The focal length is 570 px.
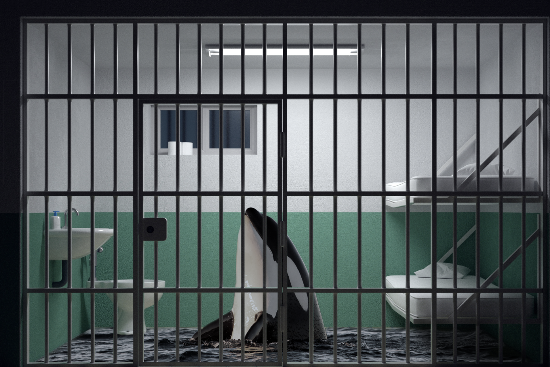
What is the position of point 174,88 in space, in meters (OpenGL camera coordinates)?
(-1.14, 1.07, -6.58)

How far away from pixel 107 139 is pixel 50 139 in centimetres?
111

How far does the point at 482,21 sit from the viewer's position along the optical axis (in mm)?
4267

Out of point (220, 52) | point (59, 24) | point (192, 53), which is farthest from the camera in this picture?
point (192, 53)

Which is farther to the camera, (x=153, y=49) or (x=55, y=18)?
(x=153, y=49)

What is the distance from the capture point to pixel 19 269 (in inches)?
166

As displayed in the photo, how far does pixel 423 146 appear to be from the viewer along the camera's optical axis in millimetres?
6360

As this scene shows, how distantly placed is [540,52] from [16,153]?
4158 millimetres

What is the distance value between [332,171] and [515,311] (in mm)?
2514

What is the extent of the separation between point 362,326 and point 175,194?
2.88m

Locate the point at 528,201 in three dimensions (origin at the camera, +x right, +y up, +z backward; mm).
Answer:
(1919, -137, -4319)

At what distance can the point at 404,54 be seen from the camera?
20.2ft

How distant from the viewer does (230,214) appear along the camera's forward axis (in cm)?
634

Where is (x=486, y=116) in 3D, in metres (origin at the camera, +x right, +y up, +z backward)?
(2.32, 0.73, -6.29)

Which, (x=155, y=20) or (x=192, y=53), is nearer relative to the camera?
(x=155, y=20)

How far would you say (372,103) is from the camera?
641 centimetres

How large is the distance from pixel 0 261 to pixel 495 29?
15.3 ft

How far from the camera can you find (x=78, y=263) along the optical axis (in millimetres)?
5586

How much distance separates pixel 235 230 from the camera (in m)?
6.26

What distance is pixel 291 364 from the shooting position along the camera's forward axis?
4.27 metres

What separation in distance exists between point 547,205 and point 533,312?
3.26 ft

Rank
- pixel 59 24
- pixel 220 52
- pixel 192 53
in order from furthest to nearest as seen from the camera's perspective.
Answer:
1. pixel 192 53
2. pixel 59 24
3. pixel 220 52

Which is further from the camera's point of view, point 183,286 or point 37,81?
point 183,286
